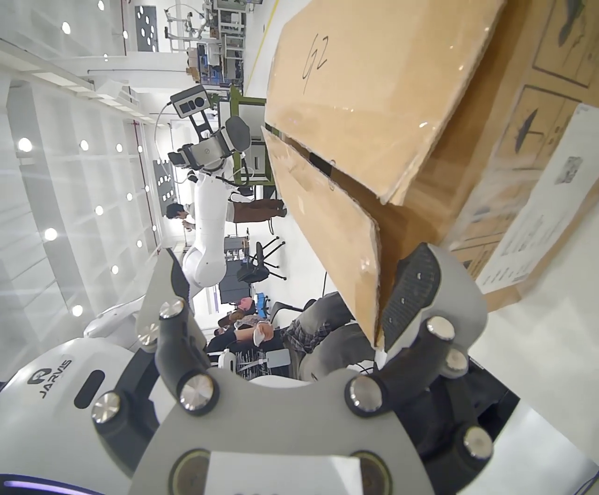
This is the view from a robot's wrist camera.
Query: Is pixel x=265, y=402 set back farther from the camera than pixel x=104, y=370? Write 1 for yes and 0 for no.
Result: 0
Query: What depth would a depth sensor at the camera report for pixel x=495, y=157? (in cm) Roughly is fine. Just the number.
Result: 8
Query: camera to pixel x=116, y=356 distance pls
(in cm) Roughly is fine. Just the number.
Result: 39
